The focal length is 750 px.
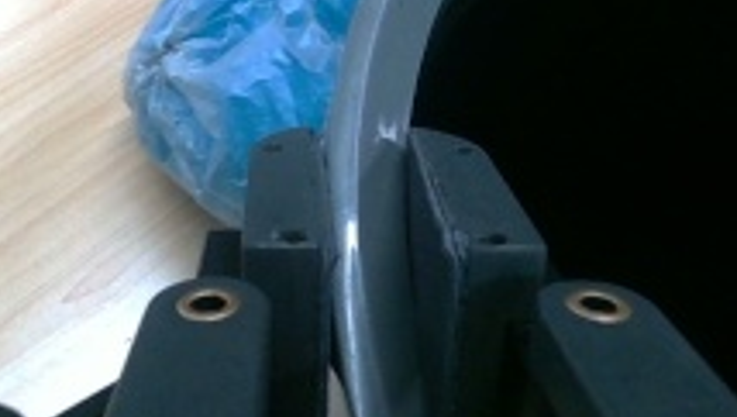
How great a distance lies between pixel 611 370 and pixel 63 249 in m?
0.359

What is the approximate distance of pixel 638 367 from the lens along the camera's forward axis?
6.9 centimetres

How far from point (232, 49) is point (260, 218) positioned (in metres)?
0.255

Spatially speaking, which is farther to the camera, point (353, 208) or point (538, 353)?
point (353, 208)

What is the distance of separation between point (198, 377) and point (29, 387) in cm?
32.2

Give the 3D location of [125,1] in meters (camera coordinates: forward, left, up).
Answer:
(0.465, 0.154, 0.131)

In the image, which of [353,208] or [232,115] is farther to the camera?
[232,115]

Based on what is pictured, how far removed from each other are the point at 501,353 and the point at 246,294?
2.9 cm

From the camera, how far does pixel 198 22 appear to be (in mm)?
346

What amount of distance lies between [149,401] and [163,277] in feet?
1.103

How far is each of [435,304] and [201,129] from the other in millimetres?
264

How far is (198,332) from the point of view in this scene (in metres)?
0.071

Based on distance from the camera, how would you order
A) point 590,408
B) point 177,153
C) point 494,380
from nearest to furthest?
point 590,408, point 494,380, point 177,153

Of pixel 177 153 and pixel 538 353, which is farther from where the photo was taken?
pixel 177 153

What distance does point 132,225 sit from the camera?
394 millimetres

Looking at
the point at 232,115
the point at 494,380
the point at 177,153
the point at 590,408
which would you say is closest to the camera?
the point at 590,408

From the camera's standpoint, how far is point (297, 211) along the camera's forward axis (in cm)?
8.9

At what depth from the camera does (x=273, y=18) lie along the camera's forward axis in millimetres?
334

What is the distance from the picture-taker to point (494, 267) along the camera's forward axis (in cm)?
8.1

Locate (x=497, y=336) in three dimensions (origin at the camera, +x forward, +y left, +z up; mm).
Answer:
(84, -14, -14)

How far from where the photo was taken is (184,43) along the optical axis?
1.129 feet

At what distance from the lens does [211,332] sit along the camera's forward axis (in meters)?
0.071

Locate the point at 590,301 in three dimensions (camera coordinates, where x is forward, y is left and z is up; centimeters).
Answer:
(8.0, -2.3, -1.0)
